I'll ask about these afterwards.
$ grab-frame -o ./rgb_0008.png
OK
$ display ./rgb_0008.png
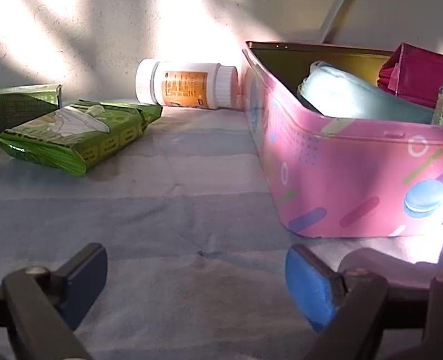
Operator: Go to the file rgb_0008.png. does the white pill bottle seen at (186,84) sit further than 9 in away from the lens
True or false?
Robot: true
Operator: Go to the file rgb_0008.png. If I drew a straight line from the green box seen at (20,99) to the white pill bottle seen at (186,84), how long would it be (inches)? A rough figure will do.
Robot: 7 in
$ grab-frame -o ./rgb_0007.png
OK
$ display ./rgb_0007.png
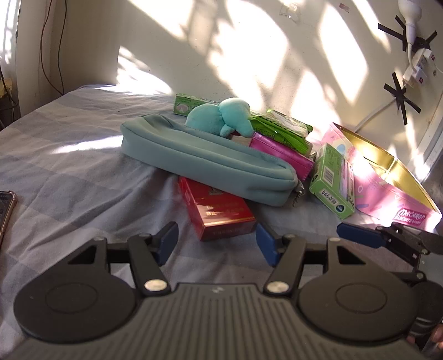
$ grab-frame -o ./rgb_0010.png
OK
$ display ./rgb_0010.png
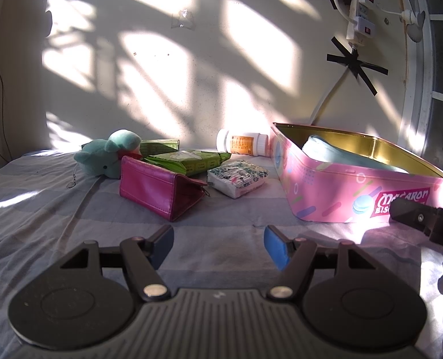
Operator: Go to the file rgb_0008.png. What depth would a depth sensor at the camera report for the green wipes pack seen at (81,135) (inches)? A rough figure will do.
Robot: 11 in
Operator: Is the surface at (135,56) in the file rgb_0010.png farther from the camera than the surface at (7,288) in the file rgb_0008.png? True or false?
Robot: true
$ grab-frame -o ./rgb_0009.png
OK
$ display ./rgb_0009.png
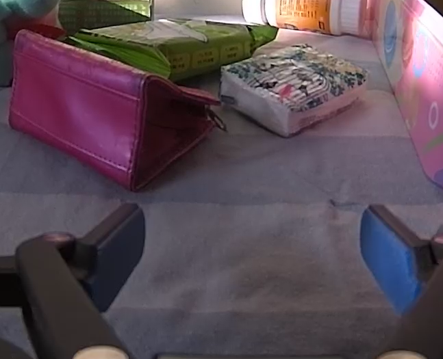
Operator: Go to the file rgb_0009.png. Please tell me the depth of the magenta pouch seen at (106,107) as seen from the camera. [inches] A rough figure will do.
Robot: 9 in
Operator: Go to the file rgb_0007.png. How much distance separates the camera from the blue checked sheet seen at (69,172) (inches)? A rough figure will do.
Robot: 8 in
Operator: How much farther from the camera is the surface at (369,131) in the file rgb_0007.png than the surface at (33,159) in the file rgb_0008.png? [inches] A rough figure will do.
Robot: 9 in
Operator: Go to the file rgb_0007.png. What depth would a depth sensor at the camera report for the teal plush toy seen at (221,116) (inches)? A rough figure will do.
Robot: 12 in
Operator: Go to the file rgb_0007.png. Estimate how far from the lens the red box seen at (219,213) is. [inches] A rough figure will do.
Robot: 8 in
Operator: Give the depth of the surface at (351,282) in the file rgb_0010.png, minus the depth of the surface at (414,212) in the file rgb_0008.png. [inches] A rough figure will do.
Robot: -7 in
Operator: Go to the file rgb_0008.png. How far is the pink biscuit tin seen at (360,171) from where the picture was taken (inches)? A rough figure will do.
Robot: 8 in
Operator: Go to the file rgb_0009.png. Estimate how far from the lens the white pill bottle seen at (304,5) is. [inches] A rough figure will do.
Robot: 16 in
